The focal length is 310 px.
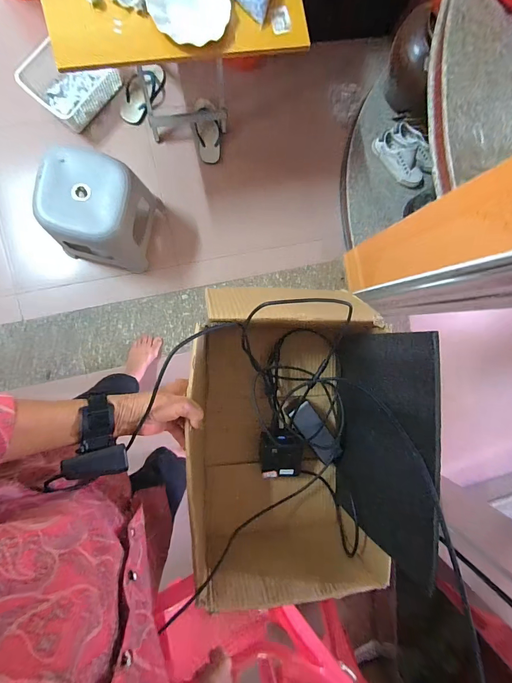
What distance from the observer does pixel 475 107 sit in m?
0.753

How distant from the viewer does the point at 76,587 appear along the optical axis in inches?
7.81

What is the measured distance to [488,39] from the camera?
2.455ft

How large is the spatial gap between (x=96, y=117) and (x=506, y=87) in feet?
4.247

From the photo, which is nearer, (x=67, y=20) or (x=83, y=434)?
(x=83, y=434)

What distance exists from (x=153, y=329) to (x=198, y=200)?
1.813ft

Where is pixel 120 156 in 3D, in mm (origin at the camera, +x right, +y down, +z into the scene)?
(-521, -709, 1182)

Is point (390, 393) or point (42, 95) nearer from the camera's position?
point (390, 393)

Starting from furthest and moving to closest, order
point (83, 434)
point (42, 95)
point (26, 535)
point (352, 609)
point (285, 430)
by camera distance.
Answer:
point (352, 609) > point (42, 95) > point (285, 430) > point (83, 434) > point (26, 535)

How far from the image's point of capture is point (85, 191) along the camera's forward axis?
2.914ft

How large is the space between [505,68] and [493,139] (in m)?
0.173

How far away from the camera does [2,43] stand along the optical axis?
1092 mm

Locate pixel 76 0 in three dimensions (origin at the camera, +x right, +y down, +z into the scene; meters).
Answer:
(-0.396, -0.751, 0.678)

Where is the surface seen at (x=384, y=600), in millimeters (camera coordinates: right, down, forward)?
(575, 1156, 1371)

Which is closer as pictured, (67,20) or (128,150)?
(67,20)

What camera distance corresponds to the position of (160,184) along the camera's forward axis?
3.996 ft

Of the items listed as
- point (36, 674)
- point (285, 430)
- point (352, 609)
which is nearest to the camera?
point (36, 674)

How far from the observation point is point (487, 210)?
657mm

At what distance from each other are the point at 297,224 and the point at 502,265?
1222 mm

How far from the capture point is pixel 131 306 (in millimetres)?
1216

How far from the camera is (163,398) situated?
1.359 ft

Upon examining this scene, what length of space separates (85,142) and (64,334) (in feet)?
2.334

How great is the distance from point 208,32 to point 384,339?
79.8 cm
